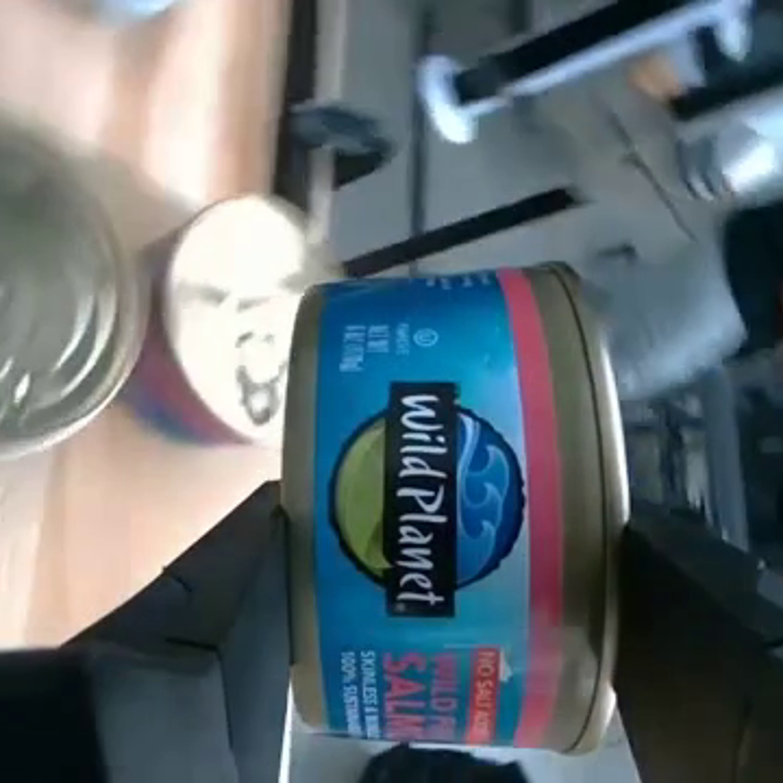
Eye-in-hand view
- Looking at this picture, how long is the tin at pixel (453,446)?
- approximately 2.5 inches
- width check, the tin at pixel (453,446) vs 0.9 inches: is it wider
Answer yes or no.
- yes
